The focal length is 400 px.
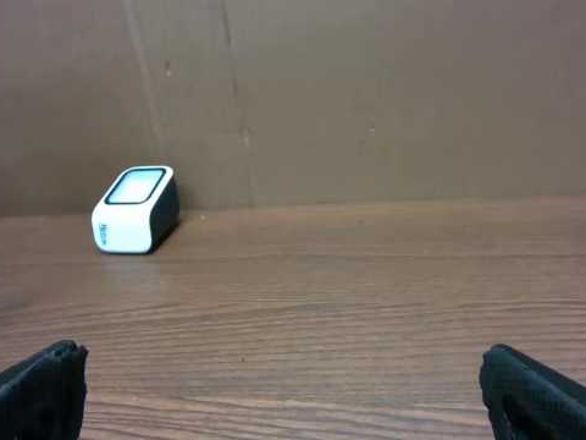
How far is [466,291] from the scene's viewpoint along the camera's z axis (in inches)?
15.94

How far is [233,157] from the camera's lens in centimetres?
63.0

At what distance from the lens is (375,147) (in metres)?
0.595

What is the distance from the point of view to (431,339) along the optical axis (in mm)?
349

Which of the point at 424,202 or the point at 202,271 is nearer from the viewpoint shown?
the point at 202,271

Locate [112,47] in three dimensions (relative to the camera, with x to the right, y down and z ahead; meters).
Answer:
(-0.266, -0.256, 0.581)

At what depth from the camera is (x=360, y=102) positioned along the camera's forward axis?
571 mm

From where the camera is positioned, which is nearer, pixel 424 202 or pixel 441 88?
pixel 441 88

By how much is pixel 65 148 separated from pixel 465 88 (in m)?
0.637

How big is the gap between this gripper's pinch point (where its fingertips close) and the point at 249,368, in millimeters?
266

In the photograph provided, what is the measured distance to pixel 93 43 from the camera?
22.92 inches

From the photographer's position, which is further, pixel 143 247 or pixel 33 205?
pixel 33 205

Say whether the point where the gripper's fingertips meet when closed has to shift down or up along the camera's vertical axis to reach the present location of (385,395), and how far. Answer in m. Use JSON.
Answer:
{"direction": "down", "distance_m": 0.099}

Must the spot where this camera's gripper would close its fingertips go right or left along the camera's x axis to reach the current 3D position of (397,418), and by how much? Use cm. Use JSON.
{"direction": "right", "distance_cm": 7.5}

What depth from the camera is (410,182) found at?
2.006 feet

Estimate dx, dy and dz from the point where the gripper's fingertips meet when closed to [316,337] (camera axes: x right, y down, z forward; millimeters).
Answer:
(22, 74, 271)

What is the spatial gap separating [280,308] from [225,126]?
323 mm

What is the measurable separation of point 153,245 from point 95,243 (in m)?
0.117

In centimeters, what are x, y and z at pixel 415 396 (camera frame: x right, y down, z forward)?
(9.3, 13.3, 29.8)

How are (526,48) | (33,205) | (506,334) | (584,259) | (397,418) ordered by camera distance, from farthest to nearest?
(33,205)
(526,48)
(584,259)
(506,334)
(397,418)

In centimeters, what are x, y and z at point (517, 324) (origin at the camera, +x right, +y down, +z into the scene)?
(20.2, 9.4, 35.5)

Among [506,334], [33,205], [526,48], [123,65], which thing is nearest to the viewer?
[506,334]

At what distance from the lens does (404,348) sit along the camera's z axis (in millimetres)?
342

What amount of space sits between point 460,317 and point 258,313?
0.647ft

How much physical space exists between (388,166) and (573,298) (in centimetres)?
30.3

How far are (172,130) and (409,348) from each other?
477mm

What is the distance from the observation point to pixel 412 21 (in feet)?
1.706
